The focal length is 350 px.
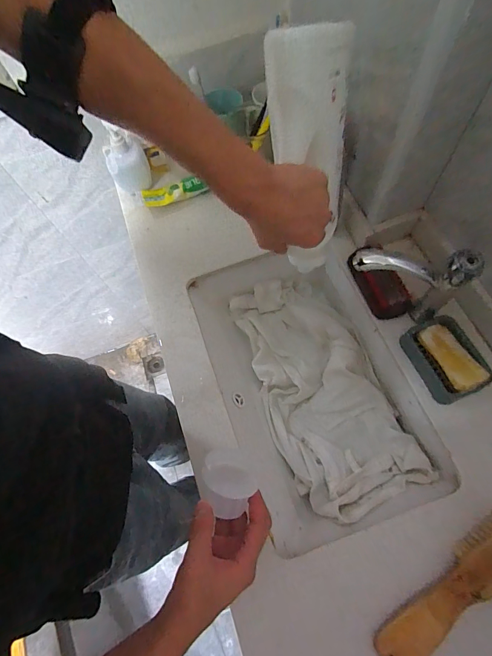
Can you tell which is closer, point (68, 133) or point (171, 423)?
point (68, 133)

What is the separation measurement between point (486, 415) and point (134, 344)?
1190 millimetres

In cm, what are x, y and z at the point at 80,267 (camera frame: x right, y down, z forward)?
(-46.3, -17.0, 96.7)

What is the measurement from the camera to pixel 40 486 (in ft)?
1.134

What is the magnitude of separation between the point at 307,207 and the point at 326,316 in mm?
321

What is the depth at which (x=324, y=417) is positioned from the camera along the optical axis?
578 millimetres

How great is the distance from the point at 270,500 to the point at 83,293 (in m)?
0.854

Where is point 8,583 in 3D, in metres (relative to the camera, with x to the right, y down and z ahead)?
(-0.207, 0.223, 0.300)

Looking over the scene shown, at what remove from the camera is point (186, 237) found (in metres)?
0.653

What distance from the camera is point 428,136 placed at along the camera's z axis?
0.427 metres

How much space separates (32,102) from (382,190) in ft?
1.439

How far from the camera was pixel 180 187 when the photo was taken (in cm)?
66.4

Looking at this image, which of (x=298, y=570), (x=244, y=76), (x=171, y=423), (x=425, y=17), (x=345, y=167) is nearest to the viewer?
(x=425, y=17)

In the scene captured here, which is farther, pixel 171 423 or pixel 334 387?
pixel 171 423

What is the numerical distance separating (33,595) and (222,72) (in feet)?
2.617

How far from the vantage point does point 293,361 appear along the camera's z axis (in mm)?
615

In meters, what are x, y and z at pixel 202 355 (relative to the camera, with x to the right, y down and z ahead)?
(-0.071, 0.045, 0.561)

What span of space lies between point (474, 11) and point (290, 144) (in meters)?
0.193

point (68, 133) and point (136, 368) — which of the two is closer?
point (68, 133)

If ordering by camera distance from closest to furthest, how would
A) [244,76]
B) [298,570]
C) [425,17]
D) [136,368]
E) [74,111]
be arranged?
[74,111]
[425,17]
[298,570]
[244,76]
[136,368]

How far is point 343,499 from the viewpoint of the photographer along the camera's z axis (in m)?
0.503

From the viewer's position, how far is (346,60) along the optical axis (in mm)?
344

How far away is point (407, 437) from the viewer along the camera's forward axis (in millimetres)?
547
